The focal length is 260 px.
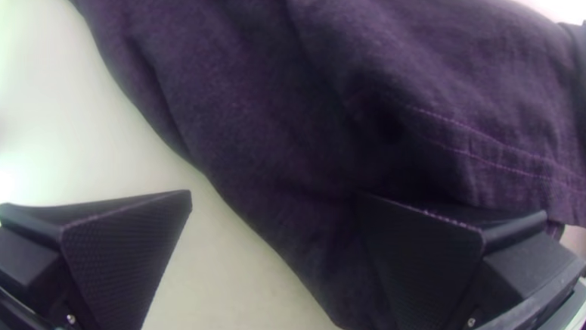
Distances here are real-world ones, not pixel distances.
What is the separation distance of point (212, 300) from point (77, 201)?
133mm

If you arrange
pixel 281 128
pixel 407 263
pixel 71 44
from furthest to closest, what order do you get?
pixel 71 44, pixel 281 128, pixel 407 263

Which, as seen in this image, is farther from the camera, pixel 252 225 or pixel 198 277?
pixel 198 277

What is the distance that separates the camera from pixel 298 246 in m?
0.109

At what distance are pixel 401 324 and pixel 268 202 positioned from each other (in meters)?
0.073

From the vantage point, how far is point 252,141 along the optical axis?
0.103m

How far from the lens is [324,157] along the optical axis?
101 mm

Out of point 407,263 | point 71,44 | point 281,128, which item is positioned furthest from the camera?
point 71,44

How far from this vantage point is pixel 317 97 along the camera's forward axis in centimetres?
9.8

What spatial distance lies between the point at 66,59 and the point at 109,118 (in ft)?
0.287

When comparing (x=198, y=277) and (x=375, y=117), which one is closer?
(x=375, y=117)

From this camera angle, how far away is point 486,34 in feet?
0.238

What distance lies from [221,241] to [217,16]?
117 millimetres

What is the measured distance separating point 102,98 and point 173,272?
0.421 feet

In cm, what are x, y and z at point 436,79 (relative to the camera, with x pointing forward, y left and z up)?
(7.6, -5.0, 2.8)

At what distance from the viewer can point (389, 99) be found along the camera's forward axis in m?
0.081

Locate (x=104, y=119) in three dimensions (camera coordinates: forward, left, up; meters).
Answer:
(0.142, 0.128, 0.027)

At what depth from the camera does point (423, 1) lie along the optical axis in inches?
3.09

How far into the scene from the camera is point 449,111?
0.073 meters

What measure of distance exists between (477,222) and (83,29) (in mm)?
261

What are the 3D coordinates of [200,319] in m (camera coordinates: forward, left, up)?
(0.149, 0.060, -0.110)

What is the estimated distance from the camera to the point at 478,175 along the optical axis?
0.073 m

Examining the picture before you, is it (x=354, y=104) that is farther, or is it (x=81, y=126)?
(x=81, y=126)
